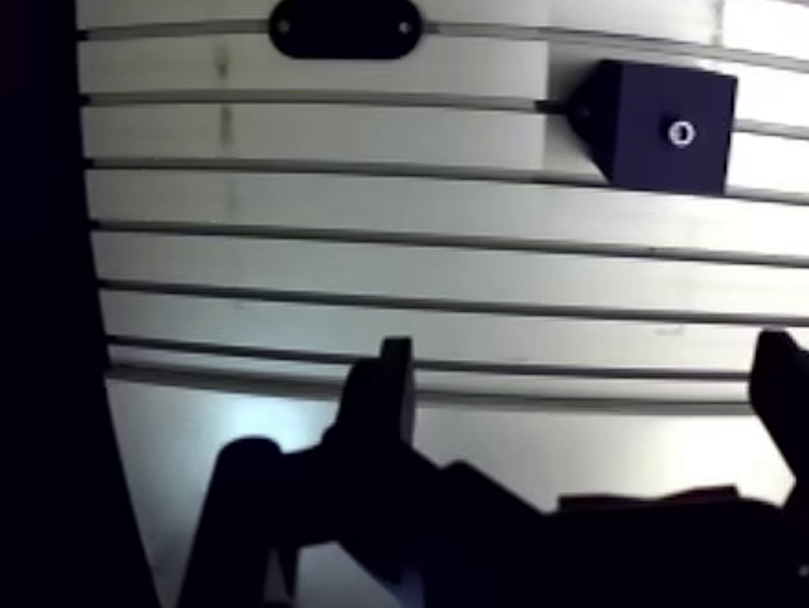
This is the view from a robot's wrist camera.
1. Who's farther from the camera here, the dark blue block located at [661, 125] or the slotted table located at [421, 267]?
slotted table
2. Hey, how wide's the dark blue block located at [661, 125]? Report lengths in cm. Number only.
7.6
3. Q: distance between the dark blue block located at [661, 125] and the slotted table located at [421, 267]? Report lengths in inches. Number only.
8.0
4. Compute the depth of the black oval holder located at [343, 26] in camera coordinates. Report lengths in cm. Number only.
44.3
